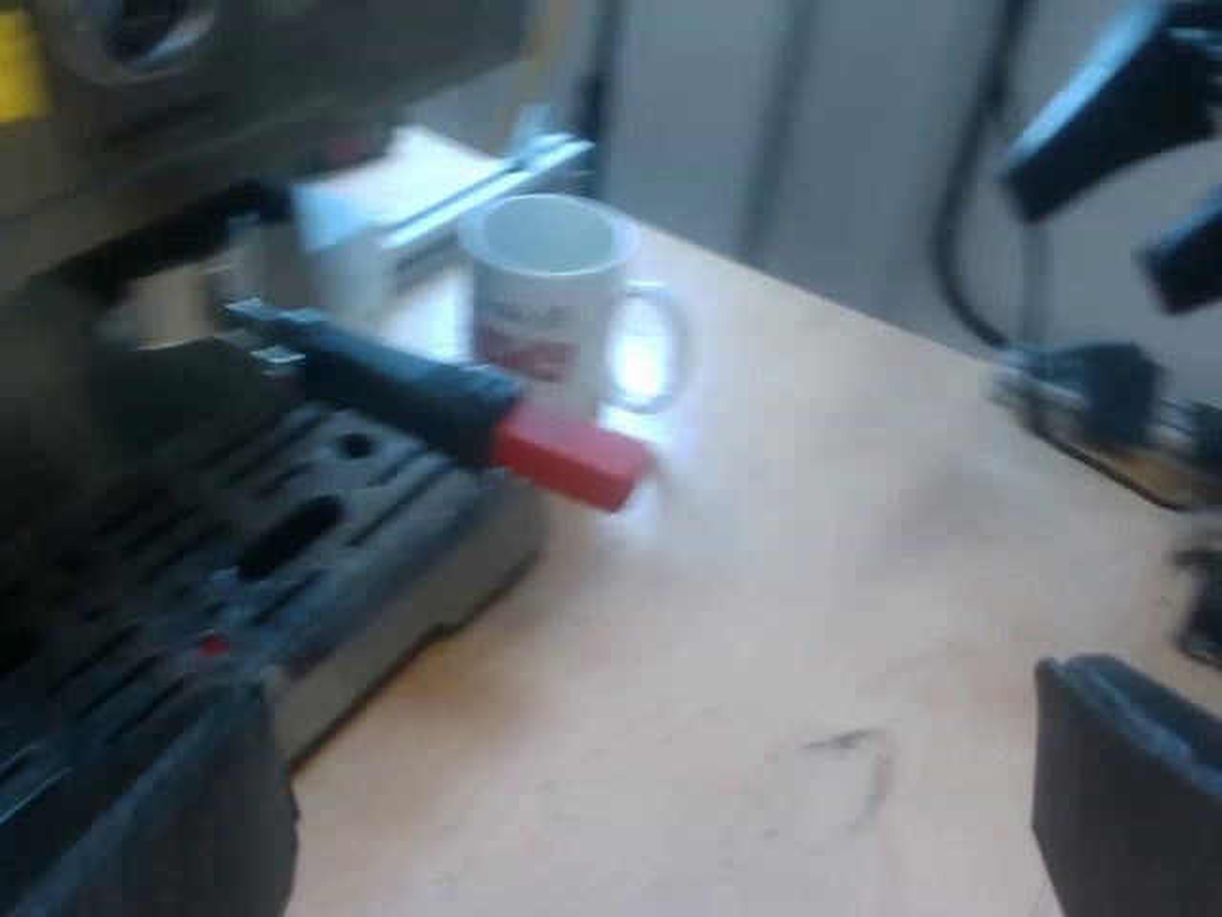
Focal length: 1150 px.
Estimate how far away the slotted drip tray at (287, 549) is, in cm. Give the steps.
Actual size ~ 13.2 cm
Opposite edges: (145, 466), (316, 740)
Size in pixels = sqrt((316 - 145)**2 + (740 - 466)**2) = 323 px
Depth = focal length * actual size / size in pixels = 1150 * 13.2 / 323 = 47.0 cm
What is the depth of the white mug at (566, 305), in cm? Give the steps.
Actual size ~ 10.0 cm
Opposite edges: (472, 314), (674, 296)
Size in pixels = sqrt((674 - 472)**2 + (314 - 296)**2) = 203 px
Depth = focal length * actual size / size in pixels = 1150 * 10.0 / 203 = 56.7 cm
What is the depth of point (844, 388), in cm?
65.7
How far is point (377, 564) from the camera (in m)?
0.439
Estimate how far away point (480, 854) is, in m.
0.413
